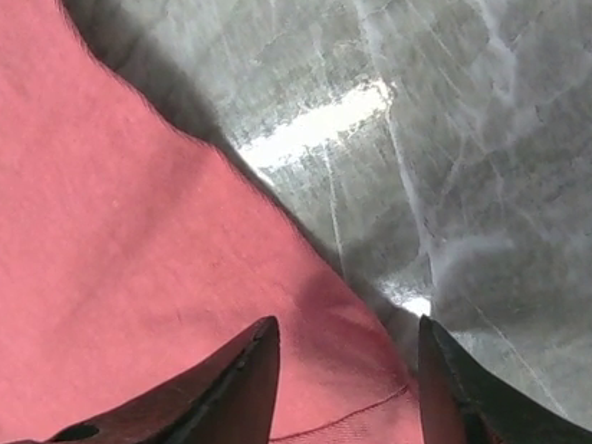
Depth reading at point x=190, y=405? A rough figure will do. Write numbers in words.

Nine centimetres

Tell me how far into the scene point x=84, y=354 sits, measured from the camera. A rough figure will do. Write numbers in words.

Twenty centimetres

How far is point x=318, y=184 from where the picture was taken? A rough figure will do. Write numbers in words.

Fifteen centimetres

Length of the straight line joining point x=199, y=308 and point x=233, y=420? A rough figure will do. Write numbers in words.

Eight centimetres

